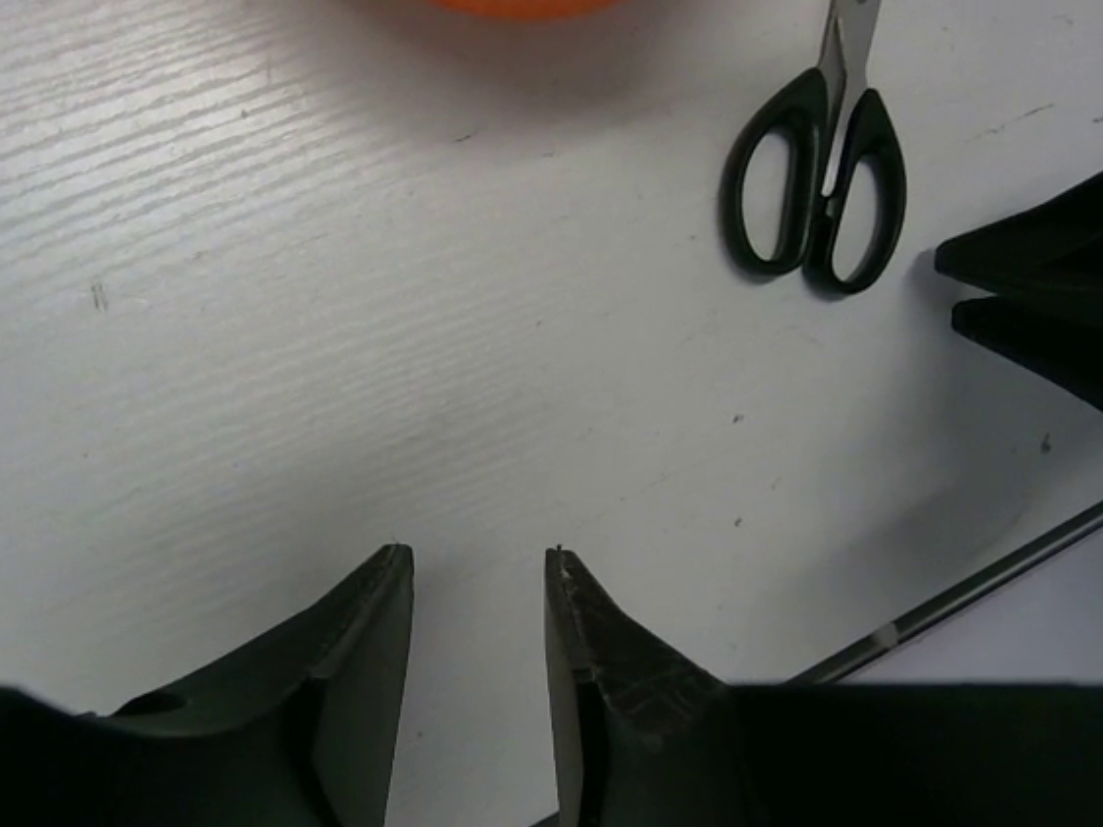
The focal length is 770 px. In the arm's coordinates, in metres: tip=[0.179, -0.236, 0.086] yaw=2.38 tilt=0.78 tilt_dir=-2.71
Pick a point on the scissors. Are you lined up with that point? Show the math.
Scissors: pixel (825, 109)
Where the gripper would land if it went straight down: (395, 493)
Gap right in the image ≈ 0.131 m
Gap up in the image ≈ 0.112 m
Image right, in the arm's axes = (cos(yaw), sin(yaw)) = (cos(2.38), sin(2.38)) = (-0.724, 0.690)
Image up, in the arm's axes = (-sin(yaw), cos(yaw)) = (-0.690, -0.724)
Move = gap right × image right + gap up × image up = 0.131 × (-0.724, 0.690) + 0.112 × (-0.690, -0.724) = (-0.172, 0.009) m
Target = tip + move = (0.179, -0.236) + (-0.172, 0.009) = (0.007, -0.227) m
Length of the move = √((-0.172)² + 0.009²) = 0.172 m
Lined up (within 0.02 m)? 0.172 ≥ 0.02, so no
